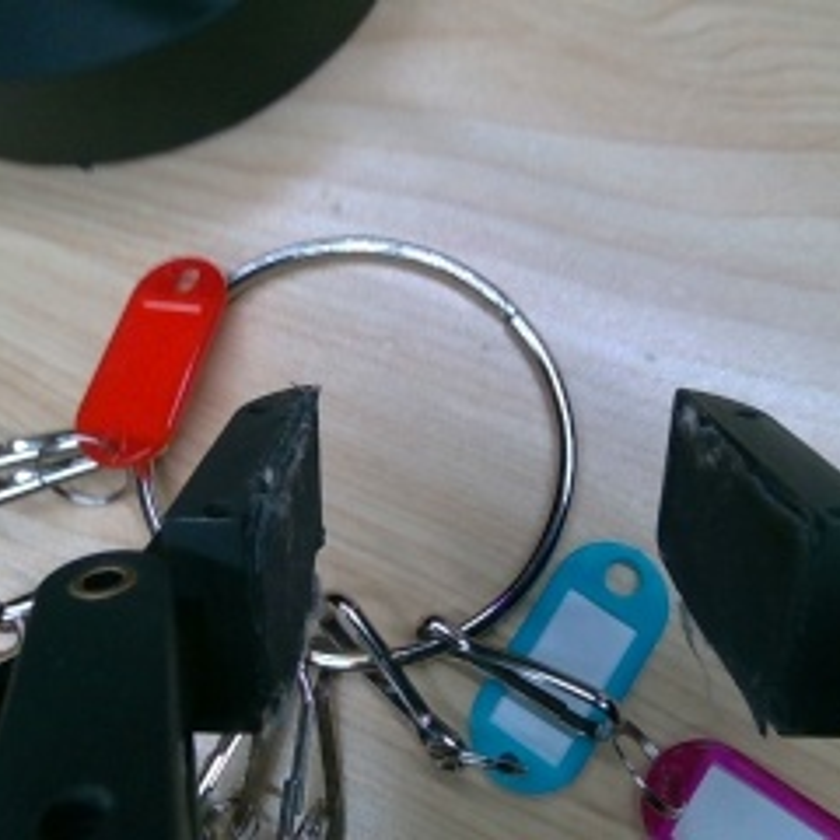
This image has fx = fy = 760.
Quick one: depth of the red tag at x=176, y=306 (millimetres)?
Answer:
About 155 millimetres from the camera.
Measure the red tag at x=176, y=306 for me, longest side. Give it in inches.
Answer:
Around 1.8 inches, longest side.
